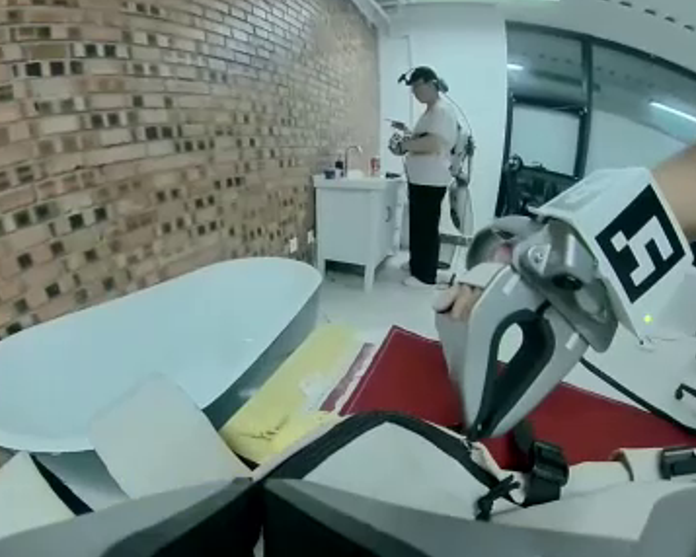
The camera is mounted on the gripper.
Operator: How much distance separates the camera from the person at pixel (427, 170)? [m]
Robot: 2.192 metres
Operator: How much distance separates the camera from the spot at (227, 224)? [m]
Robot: 1.366 metres
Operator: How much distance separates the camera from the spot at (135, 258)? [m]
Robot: 0.895 metres
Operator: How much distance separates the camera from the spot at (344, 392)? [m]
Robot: 0.314 metres
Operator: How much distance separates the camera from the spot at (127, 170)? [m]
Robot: 0.820 metres
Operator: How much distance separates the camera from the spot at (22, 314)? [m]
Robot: 0.508 metres
